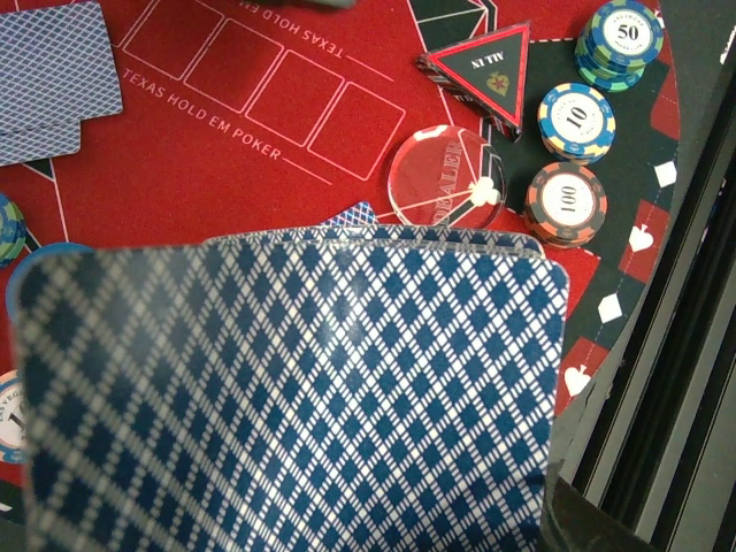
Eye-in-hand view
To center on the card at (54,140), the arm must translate left.
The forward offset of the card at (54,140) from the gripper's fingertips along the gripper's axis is 0.153 m.
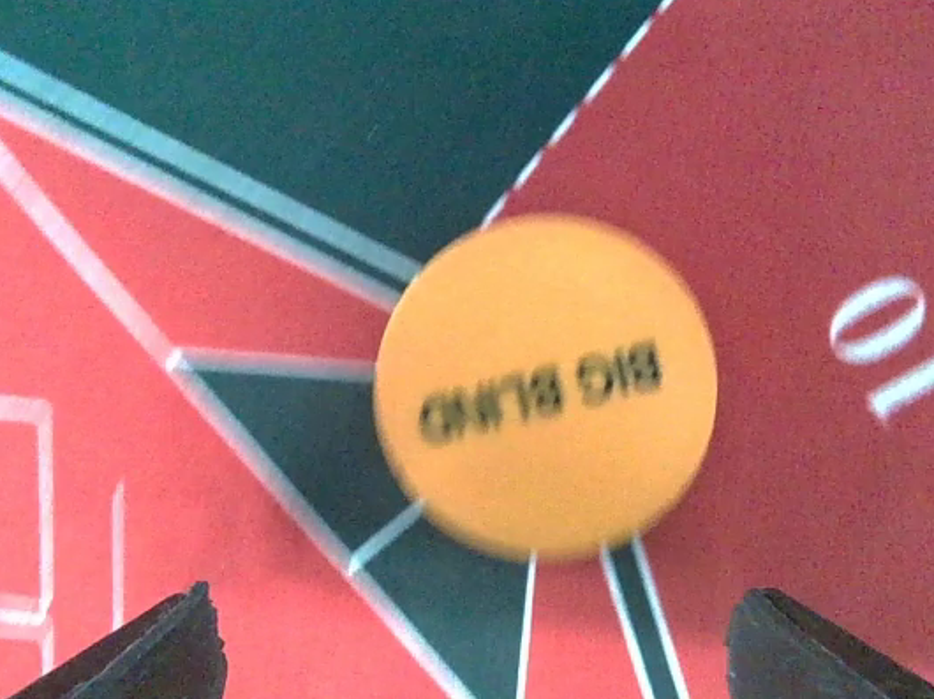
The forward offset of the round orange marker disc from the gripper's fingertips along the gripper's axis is 0.018 m.
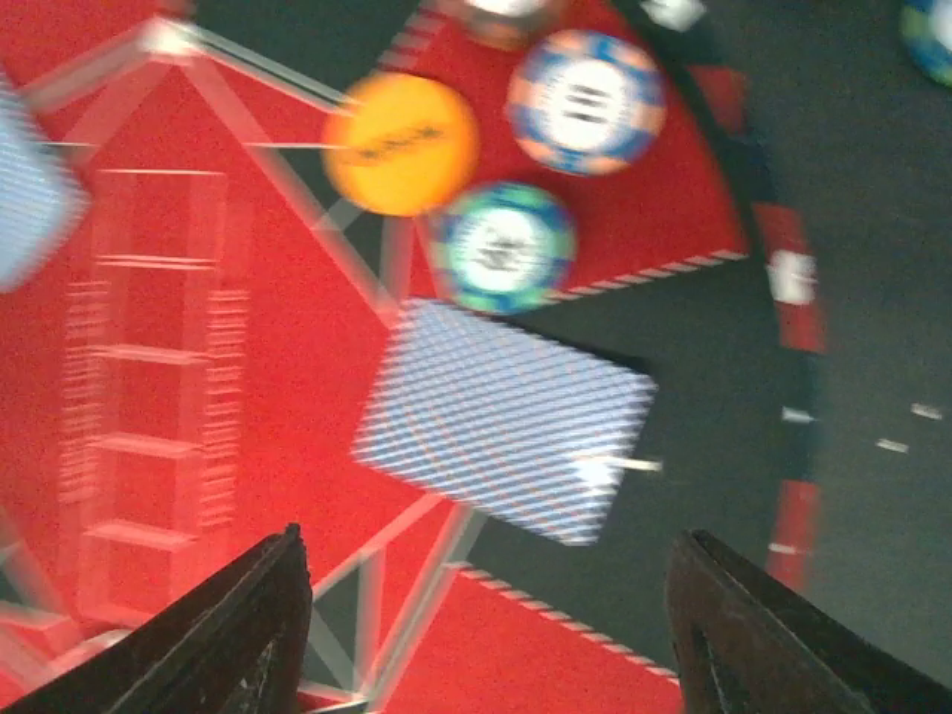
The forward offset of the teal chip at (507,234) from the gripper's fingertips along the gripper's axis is 0.110 m.
